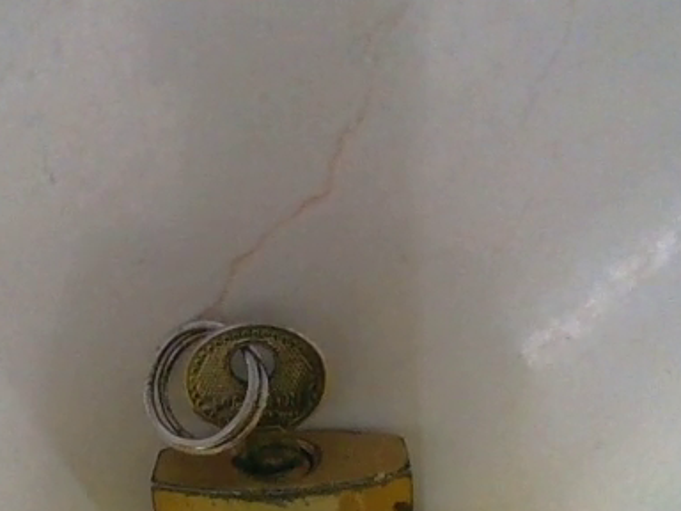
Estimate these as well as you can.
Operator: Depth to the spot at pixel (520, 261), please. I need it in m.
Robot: 0.081 m
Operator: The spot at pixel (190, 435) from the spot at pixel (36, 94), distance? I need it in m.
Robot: 0.041 m
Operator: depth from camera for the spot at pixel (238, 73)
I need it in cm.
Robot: 7.3 cm
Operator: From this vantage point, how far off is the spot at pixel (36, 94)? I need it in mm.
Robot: 71 mm
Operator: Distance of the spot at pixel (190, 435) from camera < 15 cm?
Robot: yep
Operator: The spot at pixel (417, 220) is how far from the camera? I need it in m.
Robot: 0.079 m
